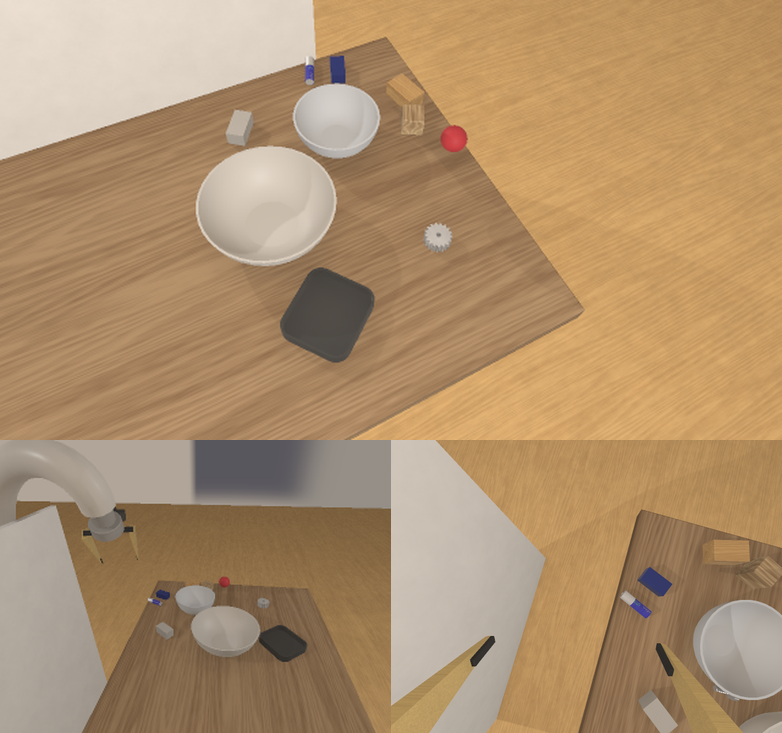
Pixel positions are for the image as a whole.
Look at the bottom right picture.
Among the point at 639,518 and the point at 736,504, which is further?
the point at 736,504

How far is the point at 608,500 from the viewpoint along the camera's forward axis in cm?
110.4

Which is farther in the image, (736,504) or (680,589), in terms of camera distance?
(736,504)

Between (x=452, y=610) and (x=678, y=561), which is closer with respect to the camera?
(x=678, y=561)

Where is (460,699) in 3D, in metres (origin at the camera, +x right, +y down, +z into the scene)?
(-0.402, 0.359, 0.569)

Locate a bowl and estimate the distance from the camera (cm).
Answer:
(741, 649), 26.9 cm

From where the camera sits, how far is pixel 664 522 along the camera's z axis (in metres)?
0.29

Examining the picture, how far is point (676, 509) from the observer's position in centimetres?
110.2

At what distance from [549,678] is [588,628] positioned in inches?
14.23

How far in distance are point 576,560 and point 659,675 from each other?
86.9 cm

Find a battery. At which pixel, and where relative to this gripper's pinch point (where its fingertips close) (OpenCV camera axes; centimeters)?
[635,604], offset (8.0, -0.7, 15.7)

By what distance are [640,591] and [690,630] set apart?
0.314 feet

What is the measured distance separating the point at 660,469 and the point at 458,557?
1240 millimetres

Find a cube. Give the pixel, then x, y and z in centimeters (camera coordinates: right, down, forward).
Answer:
(760, 572), at (24.4, -1.9, 25.1)

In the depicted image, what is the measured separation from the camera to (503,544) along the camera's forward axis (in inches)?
22.29

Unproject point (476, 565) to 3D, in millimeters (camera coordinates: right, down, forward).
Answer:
(-286, -55, 463)

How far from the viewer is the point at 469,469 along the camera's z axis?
1113mm

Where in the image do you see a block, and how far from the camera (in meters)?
[654, 581], 0.263 meters

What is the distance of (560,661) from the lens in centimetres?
102.6

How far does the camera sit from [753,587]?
27.6 centimetres

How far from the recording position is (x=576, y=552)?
1.08m
